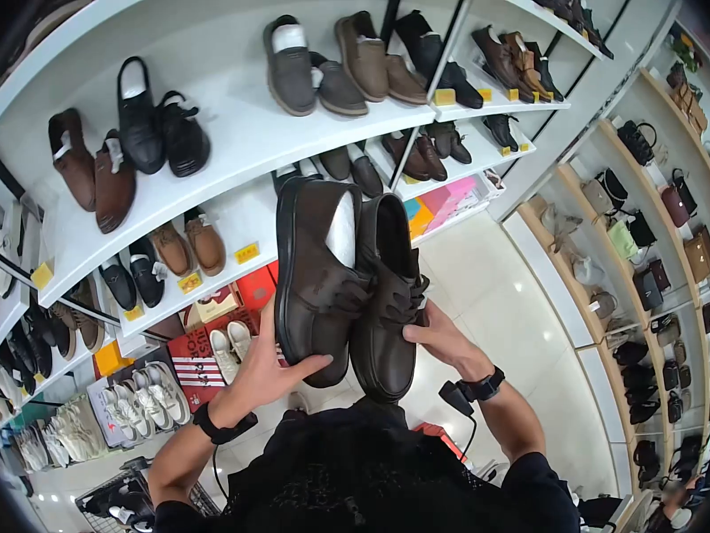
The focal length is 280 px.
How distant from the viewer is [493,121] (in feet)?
3.801

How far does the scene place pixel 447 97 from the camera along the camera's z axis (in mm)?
627

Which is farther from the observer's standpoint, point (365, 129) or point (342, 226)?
point (365, 129)

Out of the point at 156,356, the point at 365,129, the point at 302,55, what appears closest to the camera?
the point at 302,55

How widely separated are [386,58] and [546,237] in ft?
6.135

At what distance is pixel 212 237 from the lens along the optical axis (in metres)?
0.755

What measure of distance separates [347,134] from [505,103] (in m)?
0.625

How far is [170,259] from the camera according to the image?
0.680m

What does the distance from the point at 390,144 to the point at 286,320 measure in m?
0.956

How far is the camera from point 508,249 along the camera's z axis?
1919 millimetres

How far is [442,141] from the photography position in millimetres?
1058

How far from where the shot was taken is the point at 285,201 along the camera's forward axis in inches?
12.49

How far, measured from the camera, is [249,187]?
89.7 cm

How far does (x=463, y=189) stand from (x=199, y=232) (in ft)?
4.055

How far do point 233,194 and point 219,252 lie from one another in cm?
24.5

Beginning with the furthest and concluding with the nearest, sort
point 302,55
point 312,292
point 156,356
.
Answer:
1. point 156,356
2. point 302,55
3. point 312,292

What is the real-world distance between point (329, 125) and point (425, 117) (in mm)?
259

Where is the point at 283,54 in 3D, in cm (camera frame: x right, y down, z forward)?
(-15.3, -44.2, 43.3)

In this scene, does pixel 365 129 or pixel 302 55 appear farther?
pixel 365 129

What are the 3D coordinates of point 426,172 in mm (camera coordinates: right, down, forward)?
(270, -356, 978)

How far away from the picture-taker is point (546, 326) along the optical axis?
173.0 cm

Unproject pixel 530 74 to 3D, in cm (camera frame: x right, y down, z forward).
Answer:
(71.4, -78.7, 73.7)

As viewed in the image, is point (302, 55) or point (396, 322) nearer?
point (396, 322)
